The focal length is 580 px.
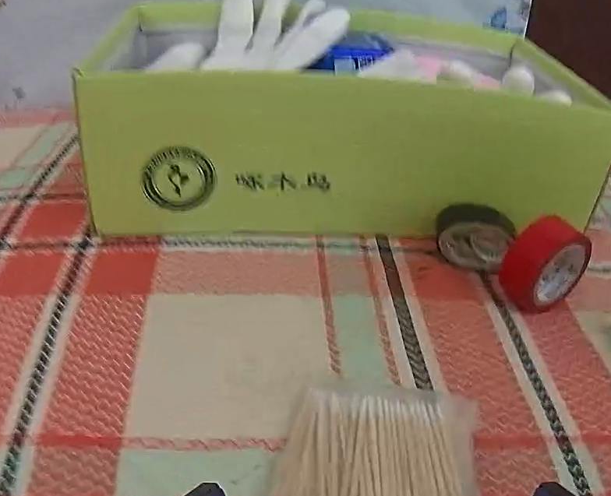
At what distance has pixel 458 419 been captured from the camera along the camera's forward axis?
0.196m

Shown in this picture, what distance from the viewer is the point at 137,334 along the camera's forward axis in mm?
232

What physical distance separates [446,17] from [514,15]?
0.061m

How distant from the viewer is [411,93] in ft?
0.842

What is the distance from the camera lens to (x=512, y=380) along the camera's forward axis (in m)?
0.222

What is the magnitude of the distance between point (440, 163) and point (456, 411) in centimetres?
13.1

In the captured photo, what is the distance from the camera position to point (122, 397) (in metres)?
0.204

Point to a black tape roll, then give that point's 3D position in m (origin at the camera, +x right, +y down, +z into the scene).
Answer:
(472, 235), at (0.081, -0.007, 0.277)

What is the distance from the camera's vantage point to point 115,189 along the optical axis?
0.893 ft

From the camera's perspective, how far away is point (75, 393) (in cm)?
20.4

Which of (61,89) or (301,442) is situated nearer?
(301,442)

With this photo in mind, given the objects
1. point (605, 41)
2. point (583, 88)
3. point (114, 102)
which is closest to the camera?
point (114, 102)

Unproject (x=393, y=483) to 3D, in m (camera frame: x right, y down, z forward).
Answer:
(0.026, 0.073, 0.168)

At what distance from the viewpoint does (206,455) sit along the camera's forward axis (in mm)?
184

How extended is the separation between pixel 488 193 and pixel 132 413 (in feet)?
0.669

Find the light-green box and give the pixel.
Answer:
(347, 165)

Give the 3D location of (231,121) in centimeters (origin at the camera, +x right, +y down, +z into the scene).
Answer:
(-3.4, -5.8, 25.9)

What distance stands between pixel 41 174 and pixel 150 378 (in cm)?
19.9

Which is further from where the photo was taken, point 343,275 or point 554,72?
point 554,72
